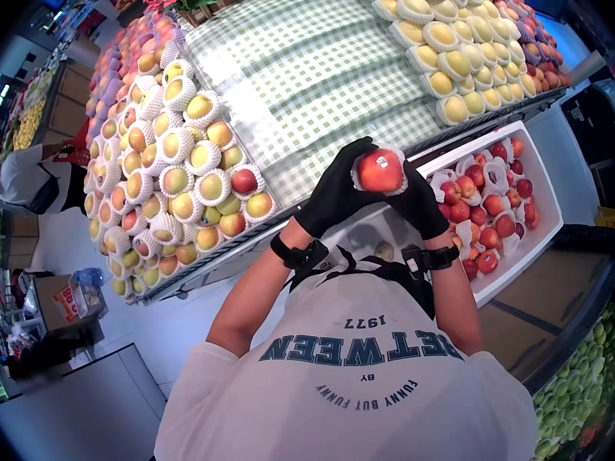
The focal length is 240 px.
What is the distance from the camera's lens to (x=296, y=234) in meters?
0.369

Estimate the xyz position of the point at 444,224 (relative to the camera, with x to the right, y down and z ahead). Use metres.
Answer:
(0.237, -0.012, 0.365)

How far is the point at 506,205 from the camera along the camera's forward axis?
648 millimetres

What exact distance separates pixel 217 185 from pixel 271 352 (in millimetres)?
393

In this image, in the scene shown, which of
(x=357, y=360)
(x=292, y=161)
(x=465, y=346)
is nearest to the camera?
(x=357, y=360)

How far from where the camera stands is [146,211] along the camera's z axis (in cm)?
54.5

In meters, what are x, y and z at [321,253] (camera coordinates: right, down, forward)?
(0.025, 0.042, 0.429)

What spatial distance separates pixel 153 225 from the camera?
0.530 meters

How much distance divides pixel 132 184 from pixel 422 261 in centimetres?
67.5

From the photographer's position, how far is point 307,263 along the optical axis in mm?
422

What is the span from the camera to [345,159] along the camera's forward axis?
33.8 centimetres

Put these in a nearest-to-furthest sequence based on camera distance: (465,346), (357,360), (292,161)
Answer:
(357,360)
(465,346)
(292,161)

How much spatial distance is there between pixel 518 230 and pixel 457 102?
0.556 metres

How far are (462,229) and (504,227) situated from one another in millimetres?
187

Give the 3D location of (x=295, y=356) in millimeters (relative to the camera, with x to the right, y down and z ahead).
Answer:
(-14, 141, 241)

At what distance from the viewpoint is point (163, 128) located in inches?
17.93

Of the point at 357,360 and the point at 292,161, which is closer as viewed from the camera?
the point at 357,360

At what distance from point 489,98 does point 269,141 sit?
693 mm

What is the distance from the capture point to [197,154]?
488 millimetres

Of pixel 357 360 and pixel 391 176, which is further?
pixel 391 176

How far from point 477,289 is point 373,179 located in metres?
0.602

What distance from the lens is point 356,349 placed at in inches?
9.83
